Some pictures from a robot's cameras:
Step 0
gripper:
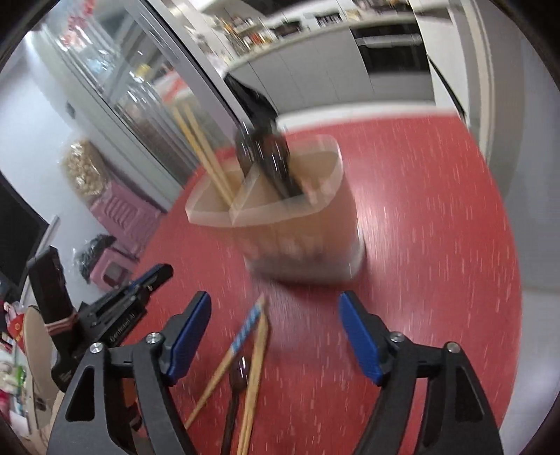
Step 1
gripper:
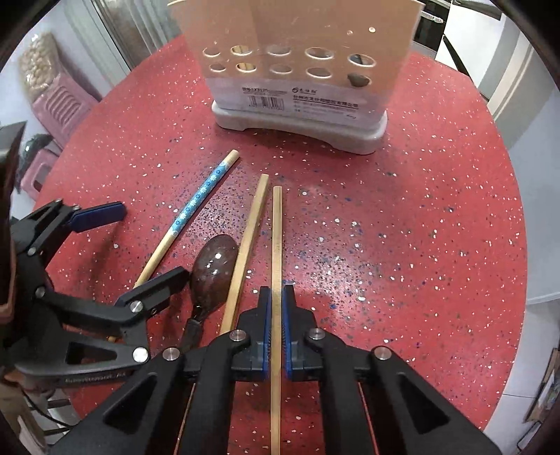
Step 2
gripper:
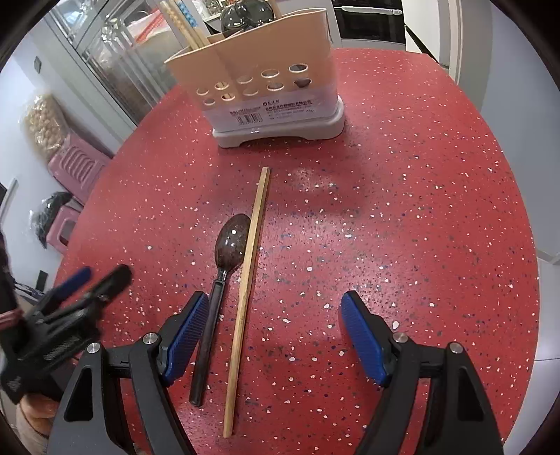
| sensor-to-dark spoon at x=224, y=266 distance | 169 mm. |
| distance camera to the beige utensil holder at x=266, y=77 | 149 mm. |
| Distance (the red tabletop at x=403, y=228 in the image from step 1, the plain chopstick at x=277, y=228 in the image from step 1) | 92 mm. |
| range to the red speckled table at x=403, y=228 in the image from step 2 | 143 mm. |
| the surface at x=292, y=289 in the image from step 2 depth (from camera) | 149 mm. |
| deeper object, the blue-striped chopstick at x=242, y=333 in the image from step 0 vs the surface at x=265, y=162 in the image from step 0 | The blue-striped chopstick at x=242, y=333 in the image from step 0. |
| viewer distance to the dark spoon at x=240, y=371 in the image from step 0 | 222 mm. |
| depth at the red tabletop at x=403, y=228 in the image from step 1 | 136 mm. |
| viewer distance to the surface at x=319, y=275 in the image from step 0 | 234 mm. |
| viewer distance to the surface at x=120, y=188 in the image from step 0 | 1194 mm. |
